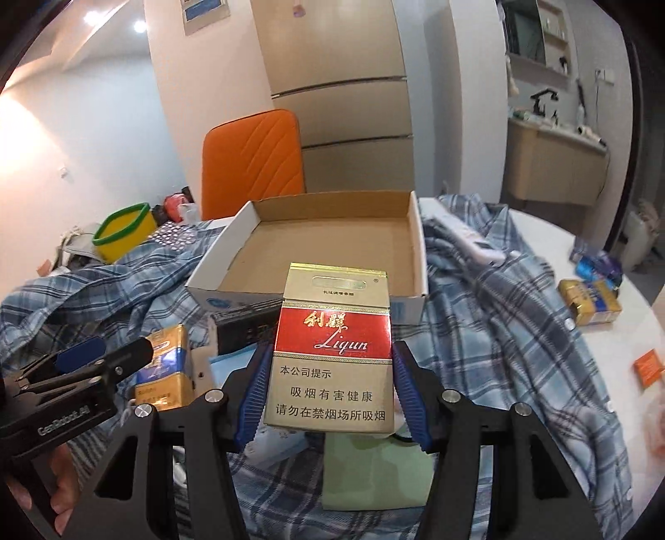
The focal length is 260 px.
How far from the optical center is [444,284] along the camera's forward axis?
0.24 meters

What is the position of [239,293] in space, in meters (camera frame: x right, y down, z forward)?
(-0.086, 0.012, 0.226)

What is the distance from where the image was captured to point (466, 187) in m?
1.04

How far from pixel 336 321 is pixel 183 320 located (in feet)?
0.78

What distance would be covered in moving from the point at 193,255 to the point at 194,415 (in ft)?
1.18

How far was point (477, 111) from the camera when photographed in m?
0.78

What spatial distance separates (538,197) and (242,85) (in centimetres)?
179.2

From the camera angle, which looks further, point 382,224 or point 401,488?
point 382,224

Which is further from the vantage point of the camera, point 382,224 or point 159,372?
point 382,224

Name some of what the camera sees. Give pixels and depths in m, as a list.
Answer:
- shirt [498,324]: 0.185 m
- green paper [373,470]: 0.127 m
- red-and-gold cigarette pack [333,353]: 0.112 m
- open cardboard box [233,254]: 0.328 m

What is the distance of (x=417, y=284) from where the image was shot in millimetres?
219

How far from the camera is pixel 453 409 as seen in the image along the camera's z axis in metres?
0.07

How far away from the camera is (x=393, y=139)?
0.87 m

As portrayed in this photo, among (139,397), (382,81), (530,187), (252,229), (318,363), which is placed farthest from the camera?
(530,187)

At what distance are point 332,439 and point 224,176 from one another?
69.0cm

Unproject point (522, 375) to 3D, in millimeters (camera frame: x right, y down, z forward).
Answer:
(143, 72, 143)

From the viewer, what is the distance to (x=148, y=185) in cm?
240.9

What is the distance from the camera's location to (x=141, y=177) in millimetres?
2266
